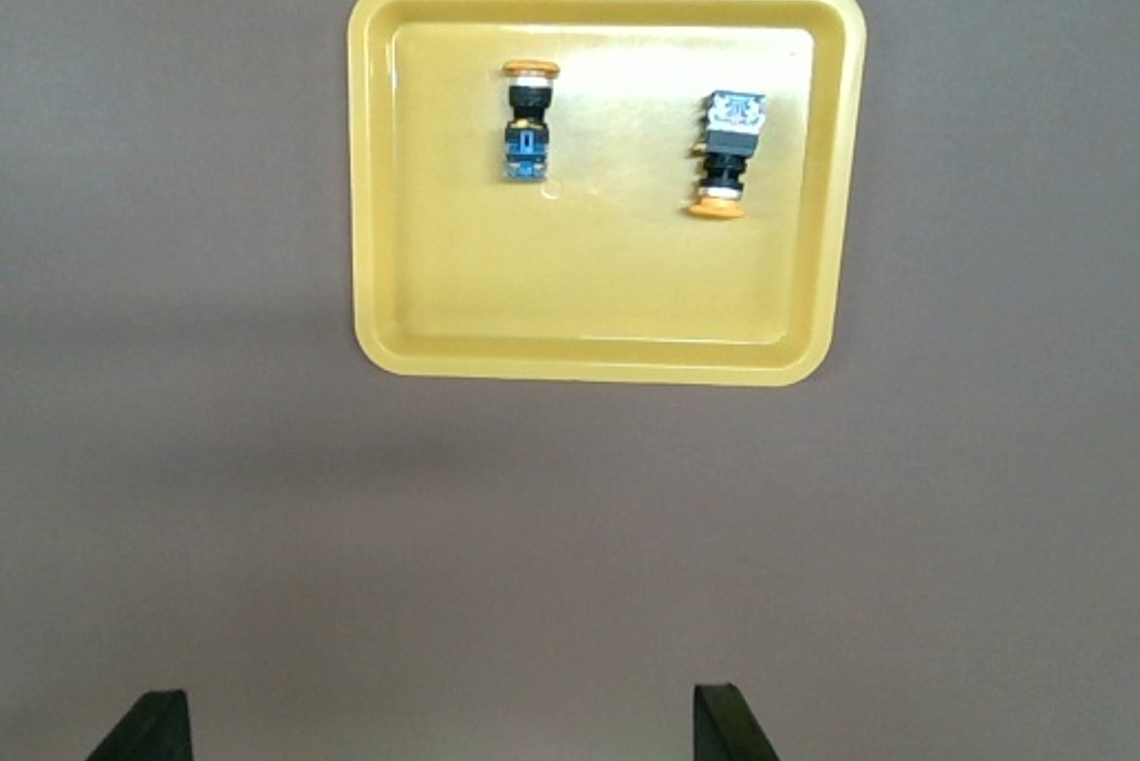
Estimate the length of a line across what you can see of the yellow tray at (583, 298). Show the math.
Physical span ≈ 33.3 cm
Edges: (352, 177), (850, 183)
Span in the image = sqrt((850 - 352)^2 + (183 - 177)^2) = 498 px
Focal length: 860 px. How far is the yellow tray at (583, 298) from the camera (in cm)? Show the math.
Distance = focal length * physical span / span in the image = 860 * 33.3 / 498 = 57.5 cm
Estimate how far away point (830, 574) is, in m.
0.655
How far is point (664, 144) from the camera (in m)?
0.586
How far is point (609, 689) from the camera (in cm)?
69.4
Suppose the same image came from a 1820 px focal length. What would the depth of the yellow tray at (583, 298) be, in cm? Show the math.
Distance = focal length * physical span / span in the image = 1820 * 33.3 / 498 = 121.7 cm
